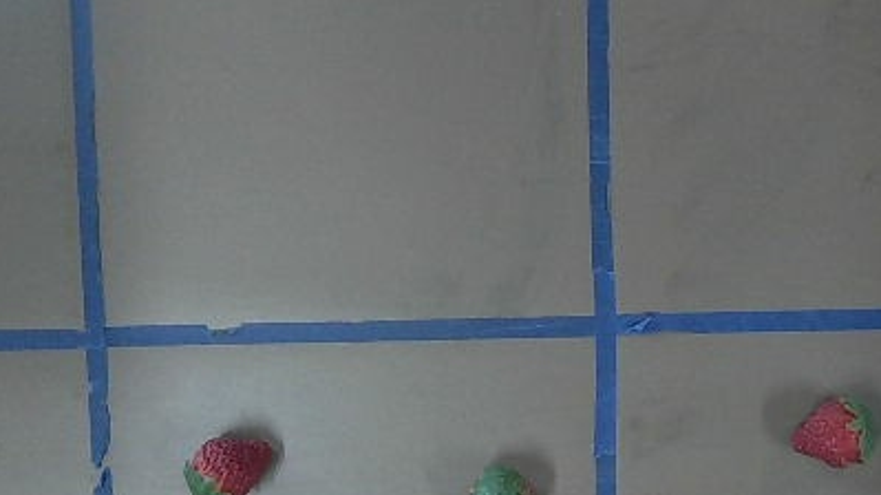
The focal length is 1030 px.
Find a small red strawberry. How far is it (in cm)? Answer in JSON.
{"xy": [835, 434], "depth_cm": 45.6}
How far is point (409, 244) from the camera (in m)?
0.483
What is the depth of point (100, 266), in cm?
48.7
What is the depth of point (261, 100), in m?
0.478
